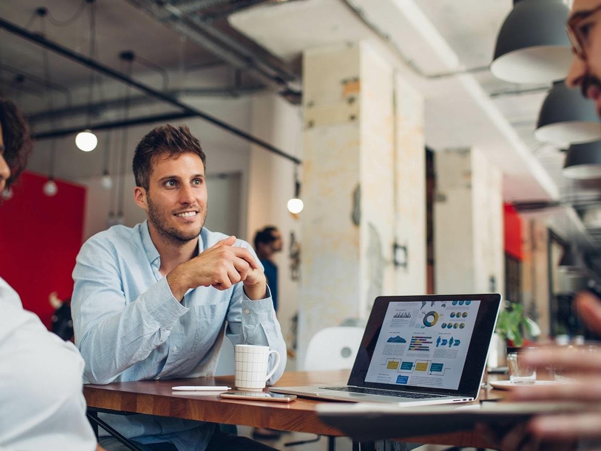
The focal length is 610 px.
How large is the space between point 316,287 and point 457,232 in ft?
11.9

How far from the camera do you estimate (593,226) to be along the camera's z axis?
1540cm

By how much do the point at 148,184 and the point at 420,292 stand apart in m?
4.44

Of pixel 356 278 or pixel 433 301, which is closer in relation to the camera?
pixel 433 301

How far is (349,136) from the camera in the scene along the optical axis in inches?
194

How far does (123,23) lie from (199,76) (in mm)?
1510

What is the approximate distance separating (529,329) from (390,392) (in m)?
1.29

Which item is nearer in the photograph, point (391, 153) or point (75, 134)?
point (391, 153)

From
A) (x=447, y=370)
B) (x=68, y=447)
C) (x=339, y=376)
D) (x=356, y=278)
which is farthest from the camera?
(x=356, y=278)

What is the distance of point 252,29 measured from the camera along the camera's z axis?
4.84 meters

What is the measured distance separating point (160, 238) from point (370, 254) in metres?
3.26

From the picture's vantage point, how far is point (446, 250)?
7.99 m

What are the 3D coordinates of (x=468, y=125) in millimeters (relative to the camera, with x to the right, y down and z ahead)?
(1987, -1182, 7250)

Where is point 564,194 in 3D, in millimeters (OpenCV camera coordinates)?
(5244, -615, 12101)

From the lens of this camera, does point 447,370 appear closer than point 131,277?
Yes

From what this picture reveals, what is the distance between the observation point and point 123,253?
1.77 metres

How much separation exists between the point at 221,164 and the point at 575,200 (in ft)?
26.0

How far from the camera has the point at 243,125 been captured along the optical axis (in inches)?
312

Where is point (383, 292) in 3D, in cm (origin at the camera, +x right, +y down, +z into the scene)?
(70, 57, 518)

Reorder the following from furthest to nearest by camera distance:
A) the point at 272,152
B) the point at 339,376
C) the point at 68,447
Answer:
the point at 272,152
the point at 339,376
the point at 68,447

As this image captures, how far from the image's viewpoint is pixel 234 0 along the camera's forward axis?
4749 millimetres

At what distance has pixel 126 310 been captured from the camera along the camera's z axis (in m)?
1.51

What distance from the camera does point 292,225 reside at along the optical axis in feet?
25.5
